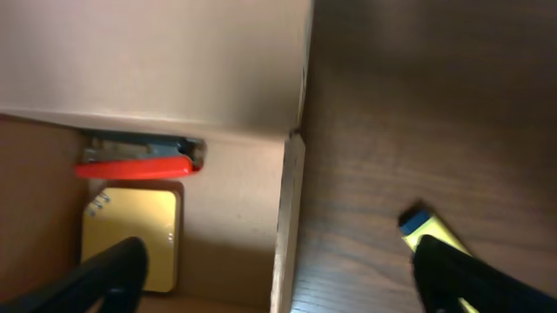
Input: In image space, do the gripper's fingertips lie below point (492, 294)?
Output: no
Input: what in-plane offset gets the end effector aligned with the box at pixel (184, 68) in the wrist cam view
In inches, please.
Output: left: 1.9 inches, up: 2.0 inches
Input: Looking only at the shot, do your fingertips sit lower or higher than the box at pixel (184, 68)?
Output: lower
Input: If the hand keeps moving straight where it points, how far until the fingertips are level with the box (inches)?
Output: 3.1 inches
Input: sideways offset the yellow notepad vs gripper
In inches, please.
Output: left: 4.8 inches
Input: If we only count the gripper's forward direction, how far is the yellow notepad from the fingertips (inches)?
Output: 4.5 inches
